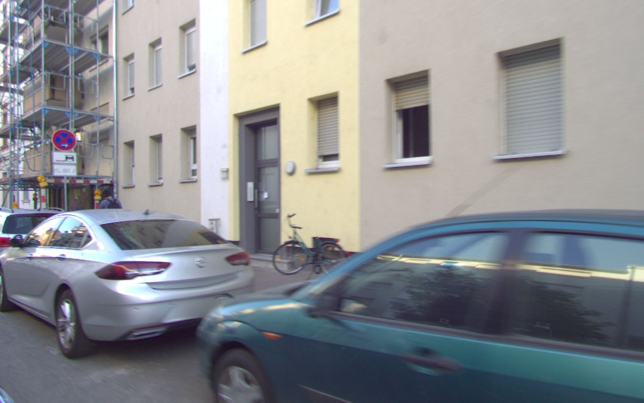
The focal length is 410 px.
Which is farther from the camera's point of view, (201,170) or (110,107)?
(110,107)

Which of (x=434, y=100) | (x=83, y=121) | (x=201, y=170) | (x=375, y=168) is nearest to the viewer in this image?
(x=434, y=100)

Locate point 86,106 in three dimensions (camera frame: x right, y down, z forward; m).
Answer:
(-9.28, -3.64, 16.17)

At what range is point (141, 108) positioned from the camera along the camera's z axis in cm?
1254

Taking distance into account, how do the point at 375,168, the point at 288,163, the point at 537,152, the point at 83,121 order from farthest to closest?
the point at 83,121
the point at 288,163
the point at 375,168
the point at 537,152

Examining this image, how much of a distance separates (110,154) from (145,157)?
120 inches

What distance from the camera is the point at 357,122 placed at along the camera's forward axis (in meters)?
7.11

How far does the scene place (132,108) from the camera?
13.0 metres

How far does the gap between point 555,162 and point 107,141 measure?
567 inches

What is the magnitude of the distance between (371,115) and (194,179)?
218 inches

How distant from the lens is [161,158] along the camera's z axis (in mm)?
11758

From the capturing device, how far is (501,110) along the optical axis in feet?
18.4

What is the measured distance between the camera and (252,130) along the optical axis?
31.5 ft

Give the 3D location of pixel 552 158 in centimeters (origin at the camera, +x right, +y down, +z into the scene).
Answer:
(289, -53, 511)

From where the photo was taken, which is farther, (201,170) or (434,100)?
(201,170)

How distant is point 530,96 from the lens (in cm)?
546

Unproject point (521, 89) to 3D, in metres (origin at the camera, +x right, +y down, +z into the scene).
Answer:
(2.73, -1.49, 5.56)

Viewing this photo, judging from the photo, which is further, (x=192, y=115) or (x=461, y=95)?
(x=192, y=115)

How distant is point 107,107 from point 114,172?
2.76 m

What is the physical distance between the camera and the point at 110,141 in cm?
1454

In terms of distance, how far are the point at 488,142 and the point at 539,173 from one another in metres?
0.77

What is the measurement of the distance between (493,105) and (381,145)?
6.10ft

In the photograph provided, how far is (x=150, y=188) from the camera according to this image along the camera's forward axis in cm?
1223
